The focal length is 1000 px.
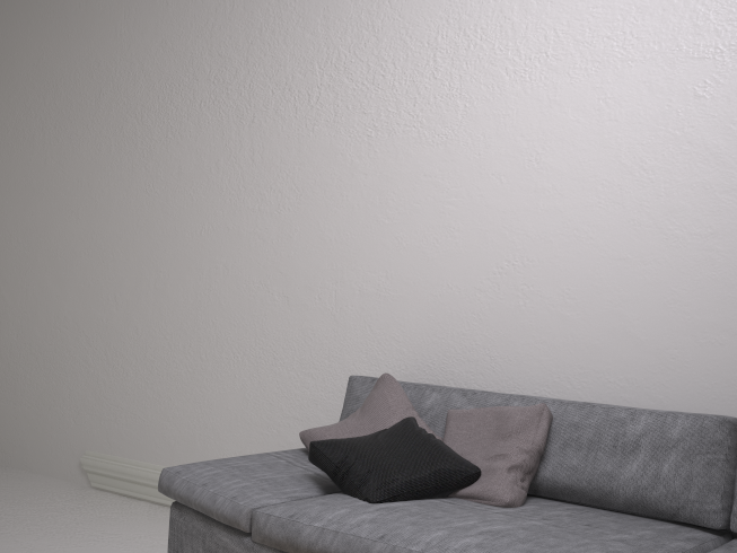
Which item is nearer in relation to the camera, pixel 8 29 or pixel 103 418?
pixel 103 418

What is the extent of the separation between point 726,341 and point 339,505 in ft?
4.42

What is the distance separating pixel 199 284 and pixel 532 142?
1867 mm

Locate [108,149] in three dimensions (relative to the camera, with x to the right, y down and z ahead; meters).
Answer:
(-1.36, -0.67, 5.25)

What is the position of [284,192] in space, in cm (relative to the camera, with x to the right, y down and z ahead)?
(-37, -37, 444)

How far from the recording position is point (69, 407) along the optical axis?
5405mm

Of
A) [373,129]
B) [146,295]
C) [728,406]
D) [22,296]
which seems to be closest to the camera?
[728,406]

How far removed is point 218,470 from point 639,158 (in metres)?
1.74

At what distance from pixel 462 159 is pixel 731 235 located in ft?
3.53

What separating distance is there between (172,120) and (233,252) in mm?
797

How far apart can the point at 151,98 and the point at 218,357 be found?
54.2 inches

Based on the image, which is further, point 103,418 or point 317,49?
point 103,418

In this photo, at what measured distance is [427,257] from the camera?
3.94 meters

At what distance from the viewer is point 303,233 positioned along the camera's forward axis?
14.3 feet

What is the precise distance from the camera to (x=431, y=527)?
266cm

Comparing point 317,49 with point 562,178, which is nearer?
point 562,178

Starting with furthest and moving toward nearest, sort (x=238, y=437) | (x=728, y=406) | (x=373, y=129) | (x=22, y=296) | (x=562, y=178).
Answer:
(x=22, y=296), (x=238, y=437), (x=373, y=129), (x=562, y=178), (x=728, y=406)

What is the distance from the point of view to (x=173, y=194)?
4.91 meters

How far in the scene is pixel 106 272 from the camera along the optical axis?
523cm

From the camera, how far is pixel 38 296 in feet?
18.4

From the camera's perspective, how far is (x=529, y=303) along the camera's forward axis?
365 centimetres

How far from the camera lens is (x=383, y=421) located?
3398 millimetres

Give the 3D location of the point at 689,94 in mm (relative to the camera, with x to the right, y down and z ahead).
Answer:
(1048, -596, 3307)
